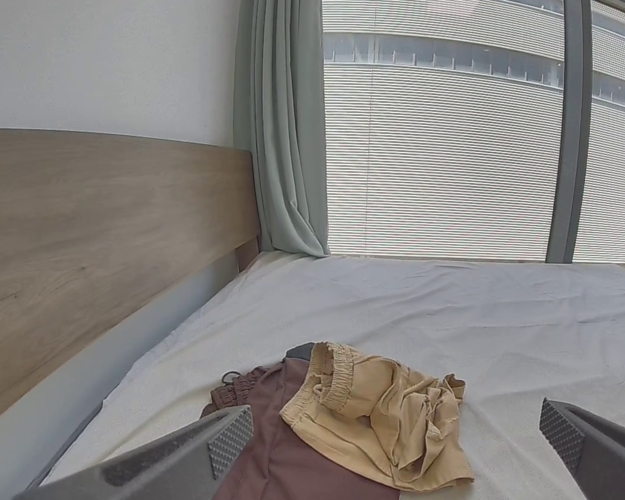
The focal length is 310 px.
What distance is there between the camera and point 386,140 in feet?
4.649

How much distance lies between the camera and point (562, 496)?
262 millimetres

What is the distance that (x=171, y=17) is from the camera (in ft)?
2.580

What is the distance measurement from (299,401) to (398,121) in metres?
1.338

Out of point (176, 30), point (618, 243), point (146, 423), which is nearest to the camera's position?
point (146, 423)

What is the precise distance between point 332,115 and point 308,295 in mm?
890

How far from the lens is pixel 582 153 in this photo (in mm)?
1152

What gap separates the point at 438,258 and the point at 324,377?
1.228 meters

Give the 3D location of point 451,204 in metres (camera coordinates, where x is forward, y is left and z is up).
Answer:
(1.447, -0.695, 0.235)

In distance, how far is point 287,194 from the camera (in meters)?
1.378

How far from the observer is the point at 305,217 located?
56.55 inches

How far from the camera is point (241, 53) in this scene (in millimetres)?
1306

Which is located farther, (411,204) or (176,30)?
(411,204)

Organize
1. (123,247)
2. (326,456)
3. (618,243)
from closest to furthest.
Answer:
1. (326,456)
2. (123,247)
3. (618,243)

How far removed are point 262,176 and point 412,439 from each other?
122.3cm

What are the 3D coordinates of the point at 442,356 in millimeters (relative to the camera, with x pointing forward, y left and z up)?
(640, -288, -247)

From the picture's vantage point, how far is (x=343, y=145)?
1447mm

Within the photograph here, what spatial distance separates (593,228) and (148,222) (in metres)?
1.986

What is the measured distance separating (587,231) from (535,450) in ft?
4.972

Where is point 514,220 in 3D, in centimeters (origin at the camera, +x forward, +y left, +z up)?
(142.3, -107.2, 16.7)

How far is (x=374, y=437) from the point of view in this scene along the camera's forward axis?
0.408 meters

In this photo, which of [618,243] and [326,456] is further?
[618,243]

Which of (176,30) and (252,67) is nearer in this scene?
(176,30)
